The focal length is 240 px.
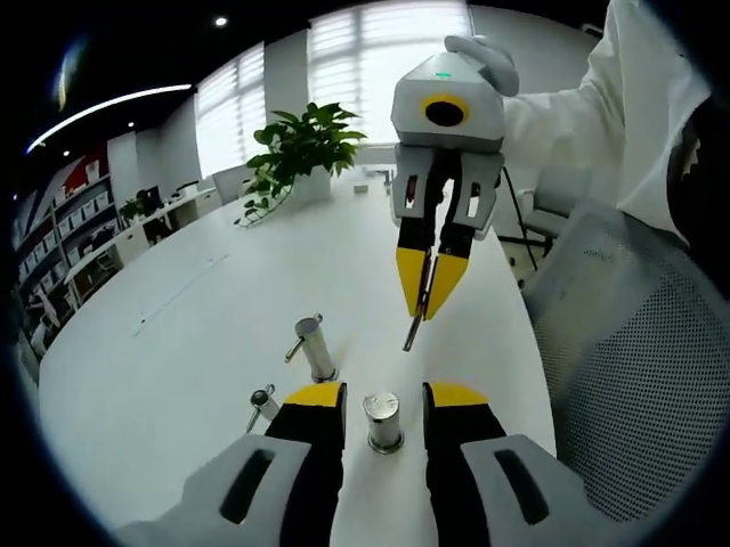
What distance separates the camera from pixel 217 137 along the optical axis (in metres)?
2.543

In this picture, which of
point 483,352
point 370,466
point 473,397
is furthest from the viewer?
point 483,352

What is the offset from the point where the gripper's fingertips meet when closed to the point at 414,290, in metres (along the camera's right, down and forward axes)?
(0.019, -0.051, 0.043)

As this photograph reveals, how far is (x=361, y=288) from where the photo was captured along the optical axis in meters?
0.327

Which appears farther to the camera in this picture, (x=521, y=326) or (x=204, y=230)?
(x=204, y=230)

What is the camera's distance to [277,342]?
0.246 m

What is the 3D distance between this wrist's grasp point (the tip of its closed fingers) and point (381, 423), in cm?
2.1

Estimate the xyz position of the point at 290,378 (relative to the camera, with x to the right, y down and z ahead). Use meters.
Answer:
(-0.086, 0.096, 0.205)

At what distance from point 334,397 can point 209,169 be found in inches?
168.37

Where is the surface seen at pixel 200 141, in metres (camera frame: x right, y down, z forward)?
(-2.943, -2.229, 2.632)

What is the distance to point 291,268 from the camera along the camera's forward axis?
0.390 meters

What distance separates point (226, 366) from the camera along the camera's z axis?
0.697 feet

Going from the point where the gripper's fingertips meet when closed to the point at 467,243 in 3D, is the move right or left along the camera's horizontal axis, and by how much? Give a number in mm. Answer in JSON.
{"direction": "right", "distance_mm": 53}

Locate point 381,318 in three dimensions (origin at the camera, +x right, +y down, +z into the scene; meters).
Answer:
(0.001, 0.046, 0.275)

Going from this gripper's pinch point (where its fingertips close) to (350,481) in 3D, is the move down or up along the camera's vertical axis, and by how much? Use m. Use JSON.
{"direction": "down", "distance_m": 0.084}

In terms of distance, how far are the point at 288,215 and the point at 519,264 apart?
6.151 ft

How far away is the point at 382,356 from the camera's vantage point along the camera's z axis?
227mm

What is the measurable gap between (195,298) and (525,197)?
6.511 feet

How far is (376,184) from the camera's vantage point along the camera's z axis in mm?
1002

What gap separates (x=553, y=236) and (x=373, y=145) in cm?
182.3

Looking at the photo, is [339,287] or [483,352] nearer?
[483,352]

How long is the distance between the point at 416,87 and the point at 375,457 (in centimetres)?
24.1

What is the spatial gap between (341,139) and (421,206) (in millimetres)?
672

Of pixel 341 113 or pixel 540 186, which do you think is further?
pixel 540 186

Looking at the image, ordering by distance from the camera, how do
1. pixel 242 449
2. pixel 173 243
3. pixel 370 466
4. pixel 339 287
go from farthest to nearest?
pixel 173 243
pixel 339 287
pixel 370 466
pixel 242 449

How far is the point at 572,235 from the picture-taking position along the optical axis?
0.220 metres

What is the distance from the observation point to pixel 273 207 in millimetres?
728
